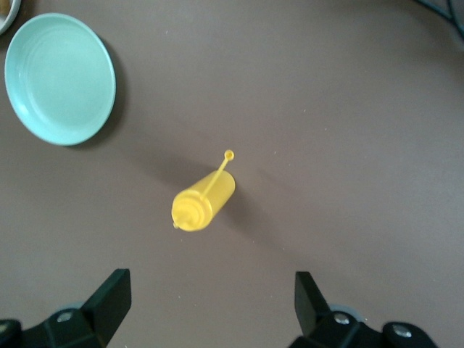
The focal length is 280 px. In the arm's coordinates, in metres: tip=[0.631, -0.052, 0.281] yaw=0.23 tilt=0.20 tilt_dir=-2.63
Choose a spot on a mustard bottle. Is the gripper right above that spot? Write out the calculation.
Mustard bottle: at (202, 201)
Spot straight below the gripper: (258, 183)
Gap right in the image ≈ -0.048 m
Gap up in the image ≈ 0.007 m (as if seen from straight overhead; perspective puts the point's pixel below the landing spot)
Image right, in the arm's axes = (cos(yaw), sin(yaw)) = (cos(0.23), sin(0.23)) = (0.974, 0.228)
Image up, in the arm's axes = (-sin(yaw), cos(yaw)) = (-0.228, 0.974)
Move = gap right * image right + gap up * image up = -0.048 * (0.974, 0.228) + 0.007 * (-0.228, 0.974) = (-0.048, -0.004) m
Goal = tip + move = (0.631, -0.052) + (-0.048, -0.004) = (0.583, -0.056) m
Length of the move = sqrt((-0.048)^2 + (-0.004)^2) = 0.048 m
Lined up (within 0.02 m)? 0.048 >= 0.02, so no
